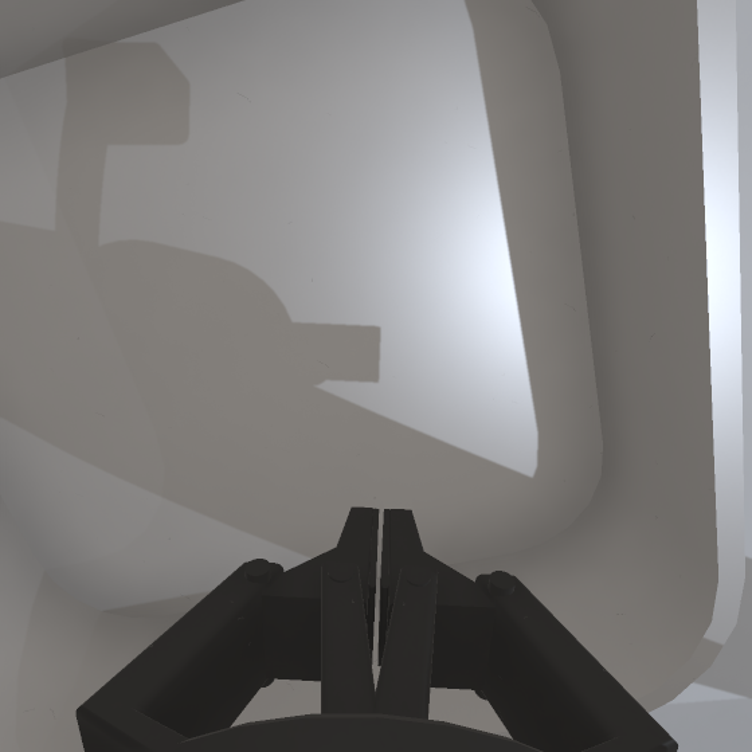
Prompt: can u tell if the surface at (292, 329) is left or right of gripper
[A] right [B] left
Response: [B] left

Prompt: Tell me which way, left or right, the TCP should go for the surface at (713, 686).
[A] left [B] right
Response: [B] right

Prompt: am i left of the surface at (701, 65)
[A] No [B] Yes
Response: [B] Yes

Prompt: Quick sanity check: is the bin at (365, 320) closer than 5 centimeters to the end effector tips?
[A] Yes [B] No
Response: [B] No

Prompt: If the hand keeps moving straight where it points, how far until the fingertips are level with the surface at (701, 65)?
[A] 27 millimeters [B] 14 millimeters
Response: [A] 27 millimeters

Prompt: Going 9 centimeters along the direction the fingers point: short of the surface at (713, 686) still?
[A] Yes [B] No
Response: [A] Yes

